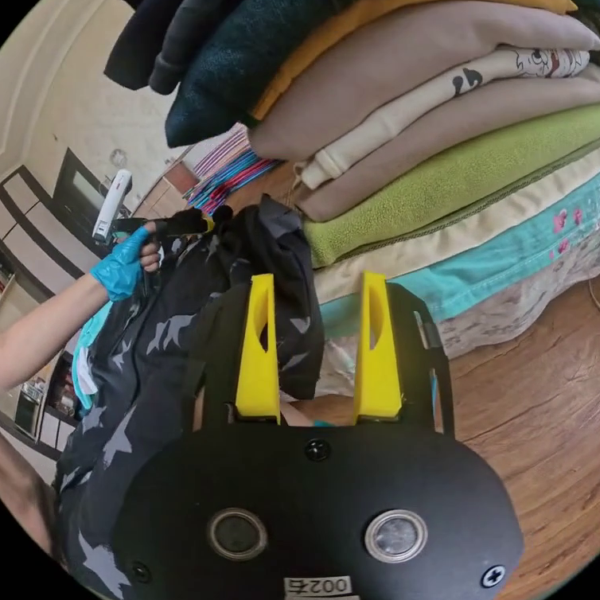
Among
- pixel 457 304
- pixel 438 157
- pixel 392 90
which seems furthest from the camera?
pixel 457 304

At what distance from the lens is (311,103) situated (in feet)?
0.352

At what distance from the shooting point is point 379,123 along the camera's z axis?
12.2cm

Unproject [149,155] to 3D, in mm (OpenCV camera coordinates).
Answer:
(-1687, -1497, 1773)

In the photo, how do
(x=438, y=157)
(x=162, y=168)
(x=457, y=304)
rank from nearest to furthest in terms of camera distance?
1. (x=438, y=157)
2. (x=457, y=304)
3. (x=162, y=168)

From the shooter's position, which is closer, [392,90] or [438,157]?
[392,90]

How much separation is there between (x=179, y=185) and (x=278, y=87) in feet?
7.434

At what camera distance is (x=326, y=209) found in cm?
17.3

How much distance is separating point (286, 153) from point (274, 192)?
0.283 meters

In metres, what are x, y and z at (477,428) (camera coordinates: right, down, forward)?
(0.490, 0.386, 0.450)

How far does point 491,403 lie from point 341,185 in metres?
0.714

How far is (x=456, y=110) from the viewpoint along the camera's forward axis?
98 mm

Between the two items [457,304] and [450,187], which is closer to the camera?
[450,187]

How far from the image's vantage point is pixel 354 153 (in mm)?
141

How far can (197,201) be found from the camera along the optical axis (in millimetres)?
577

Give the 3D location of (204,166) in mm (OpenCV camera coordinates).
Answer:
(-1026, -1346, 1928)

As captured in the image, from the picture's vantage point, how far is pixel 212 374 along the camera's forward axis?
0.071 metres

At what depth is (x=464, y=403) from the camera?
1.654 ft

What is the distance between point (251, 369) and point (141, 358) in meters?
0.350

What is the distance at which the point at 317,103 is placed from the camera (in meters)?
0.108

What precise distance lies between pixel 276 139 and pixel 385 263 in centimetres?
13.7

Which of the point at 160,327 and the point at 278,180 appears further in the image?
the point at 278,180

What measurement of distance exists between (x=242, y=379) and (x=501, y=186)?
251mm
